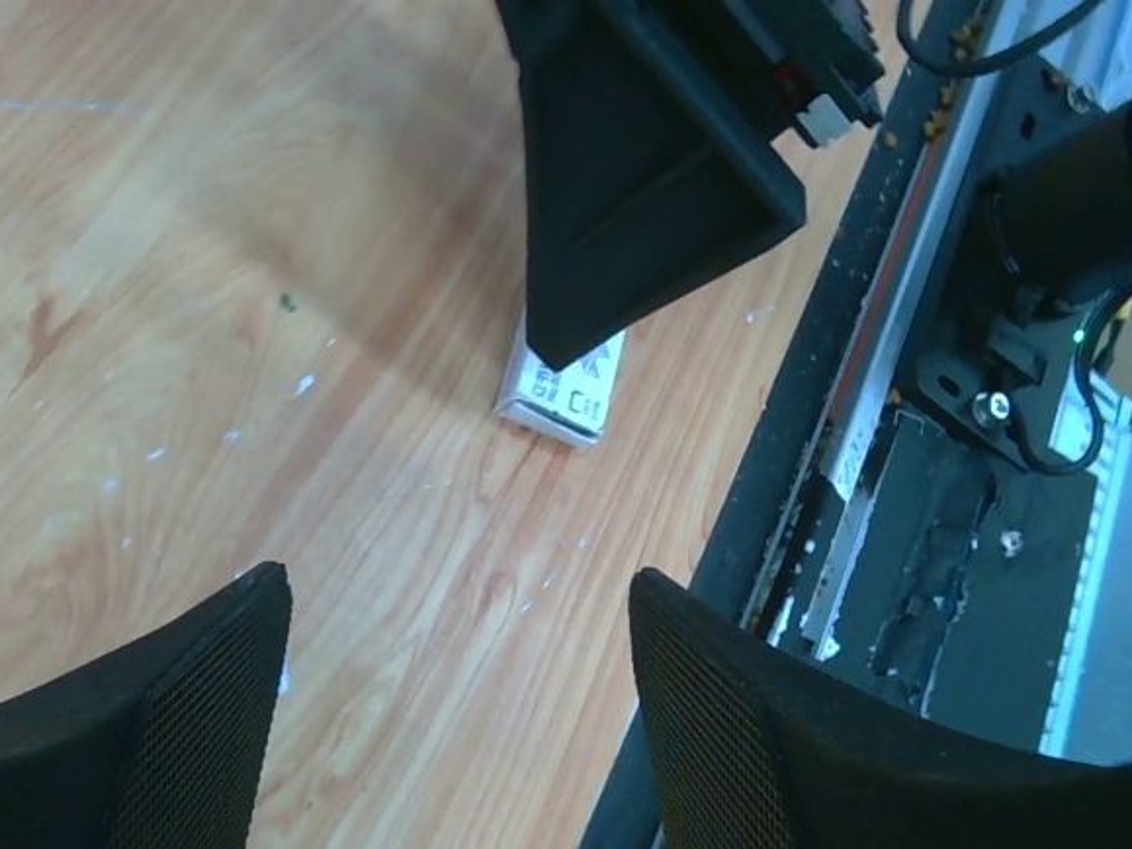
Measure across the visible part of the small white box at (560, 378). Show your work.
True size ≈ 3.3 cm
Edge pixels: (509, 364), (611, 393)
Size in the image = sqrt((611 - 509)^2 + (393 - 364)^2) = 106 px
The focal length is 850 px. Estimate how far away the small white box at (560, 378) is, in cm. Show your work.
Depth = focal length * true size / size in the image = 850 * 3.3 / 106 = 26.5 cm
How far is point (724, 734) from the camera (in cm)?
9.4
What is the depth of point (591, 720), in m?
0.254
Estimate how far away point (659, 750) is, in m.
0.124
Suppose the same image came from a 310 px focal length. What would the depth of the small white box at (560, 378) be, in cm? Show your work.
Depth = focal length * true size / size in the image = 310 * 3.3 / 106 = 9.7 cm
